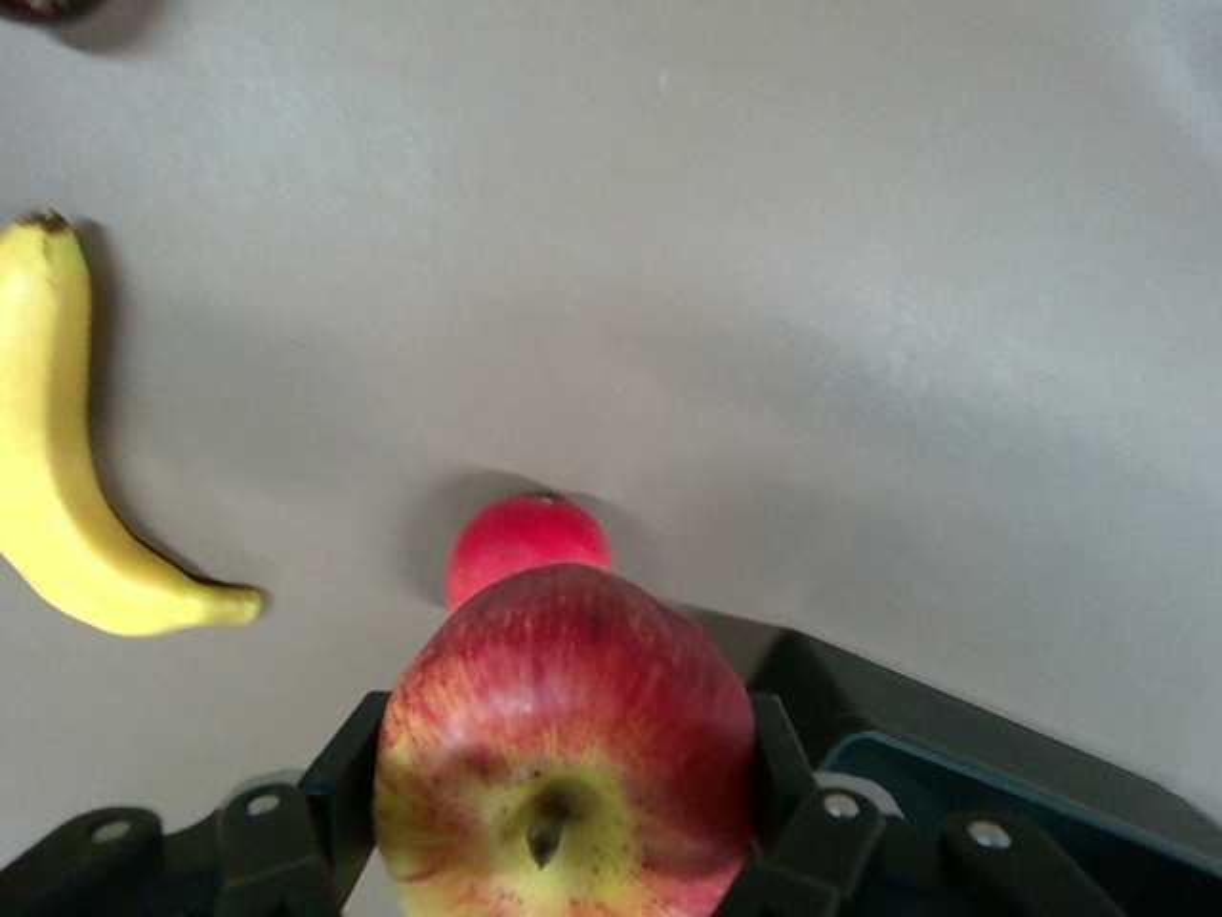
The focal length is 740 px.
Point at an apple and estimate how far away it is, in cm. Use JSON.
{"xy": [564, 725], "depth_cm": 12.2}
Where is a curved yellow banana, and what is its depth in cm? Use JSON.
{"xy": [69, 480], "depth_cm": 31.5}
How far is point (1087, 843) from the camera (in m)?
0.467
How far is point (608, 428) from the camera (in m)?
0.356
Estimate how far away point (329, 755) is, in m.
0.128
